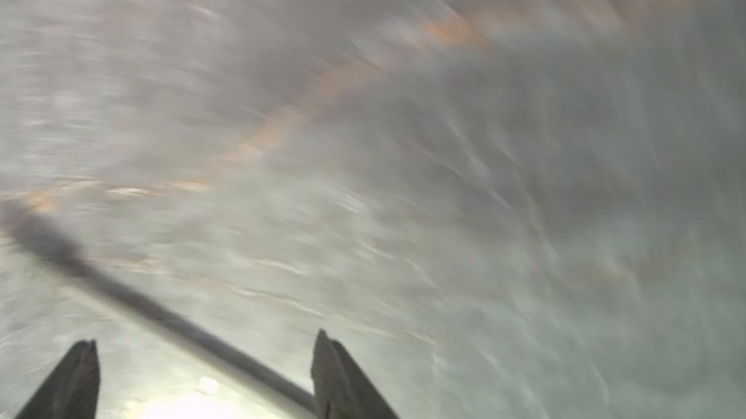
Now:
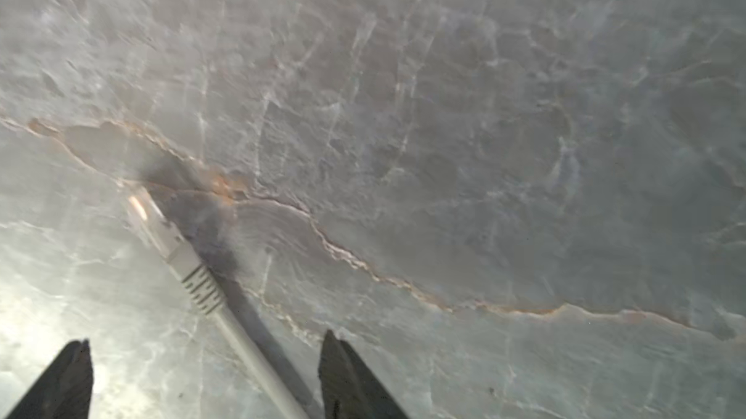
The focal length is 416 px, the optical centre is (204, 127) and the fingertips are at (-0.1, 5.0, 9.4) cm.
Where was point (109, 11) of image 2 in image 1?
out of view
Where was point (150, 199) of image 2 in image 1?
[8, 238]
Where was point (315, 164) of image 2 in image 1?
[76, 143]
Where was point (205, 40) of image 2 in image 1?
out of view
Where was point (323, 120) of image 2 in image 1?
[62, 112]
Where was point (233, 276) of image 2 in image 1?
[74, 255]
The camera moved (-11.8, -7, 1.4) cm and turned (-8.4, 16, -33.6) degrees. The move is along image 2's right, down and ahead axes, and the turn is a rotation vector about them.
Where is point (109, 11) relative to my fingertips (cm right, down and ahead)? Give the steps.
In image 1: out of view, so can't triangulate
Estimated depth ≈ 13.8 cm
Right of the camera ≈ -3.2 cm
Down from the camera ≈ -3.6 cm
From the fingertips = (right, down, depth) - fingertips = (-3.2, -3.6, 13.8) - (-0.1, 5.0, 9.4) = (-3.1, -8.6, 4.4) cm
Between the fingers? no
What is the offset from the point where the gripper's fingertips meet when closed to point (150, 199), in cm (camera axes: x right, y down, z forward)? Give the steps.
In image 1: (8, 238)
Lens distortion: small
Without the rotation = (8, 238) rotated by (8.4, -16, 33.6) degrees = (-171, 5)
Disparity in x = -171 - 150 = -321 px
Pixels from centre = -171 - 204 = -375 px
Depth = (focal length * move right - pixels from centre * move ahead) / disparity = (416 * (-11.8) - (-375) * 1.4) / (-321) = (-4908.8 - (-525)) / (-321) = -4383.8 / (-321) = 13.7 cm
Right of the camera ≈ -1.8 cm
Down from the camera ≈ 2.2 cm
From the fingertips = (right, down, depth) - fingertips = (-1.8, 2.2, 13.7) - (-0.1, 5.0, 9.4) = (-1.7, -2.8, 4.3) cm
Between the fingers? no
